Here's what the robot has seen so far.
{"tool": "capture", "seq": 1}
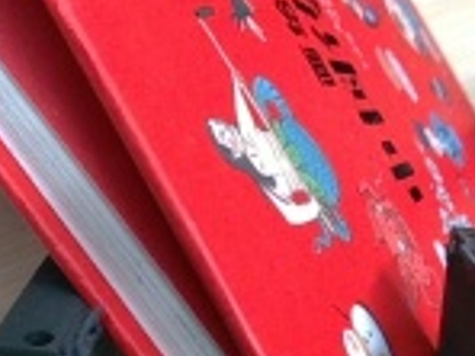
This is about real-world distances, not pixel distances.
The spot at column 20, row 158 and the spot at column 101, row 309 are 1.9 cm apart.
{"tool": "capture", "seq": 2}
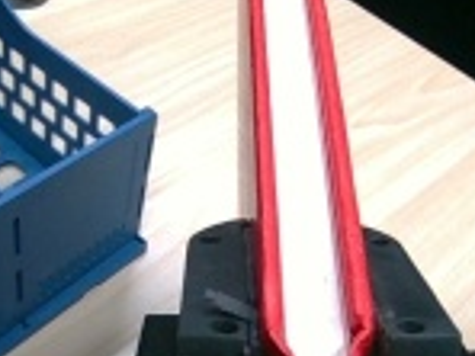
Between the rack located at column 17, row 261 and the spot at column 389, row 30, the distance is 41.9 cm.
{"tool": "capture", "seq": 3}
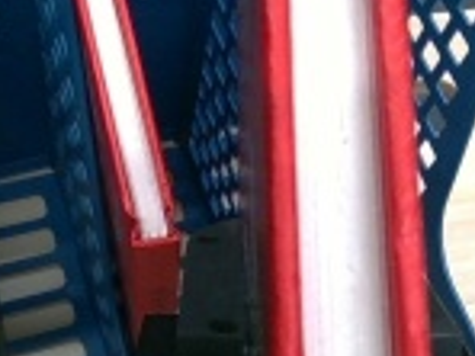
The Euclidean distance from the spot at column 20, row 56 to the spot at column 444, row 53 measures 20.1 cm.
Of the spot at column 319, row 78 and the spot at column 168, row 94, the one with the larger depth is the spot at column 168, row 94.
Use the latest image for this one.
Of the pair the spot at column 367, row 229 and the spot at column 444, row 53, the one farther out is the spot at column 444, row 53.
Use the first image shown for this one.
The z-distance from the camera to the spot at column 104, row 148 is 8.3 cm.
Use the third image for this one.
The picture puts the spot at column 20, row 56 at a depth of 34.9 cm.
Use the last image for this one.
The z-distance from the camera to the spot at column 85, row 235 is 34.6 cm.
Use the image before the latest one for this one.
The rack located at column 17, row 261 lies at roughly 30.5 cm from the camera.
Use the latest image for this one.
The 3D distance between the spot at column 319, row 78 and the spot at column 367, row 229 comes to 1.7 cm.
